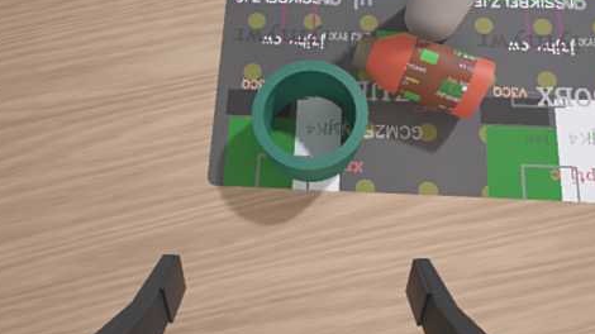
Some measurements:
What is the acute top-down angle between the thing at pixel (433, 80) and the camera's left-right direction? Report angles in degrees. 22 deg
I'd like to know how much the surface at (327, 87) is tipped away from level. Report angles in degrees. 90 deg
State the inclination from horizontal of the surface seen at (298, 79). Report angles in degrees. 89 deg
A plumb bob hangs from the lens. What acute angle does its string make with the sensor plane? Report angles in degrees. 75 deg
